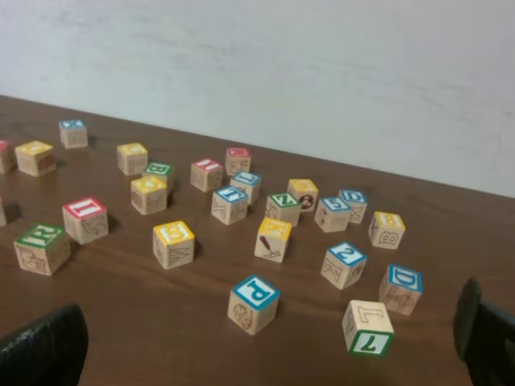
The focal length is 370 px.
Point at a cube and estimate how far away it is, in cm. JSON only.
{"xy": [366, 320], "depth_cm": 29.0}
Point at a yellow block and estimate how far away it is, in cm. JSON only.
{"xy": [275, 228], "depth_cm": 37.6}
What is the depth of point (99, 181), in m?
0.455
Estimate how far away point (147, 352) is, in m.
0.270
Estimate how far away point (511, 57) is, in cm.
51.5
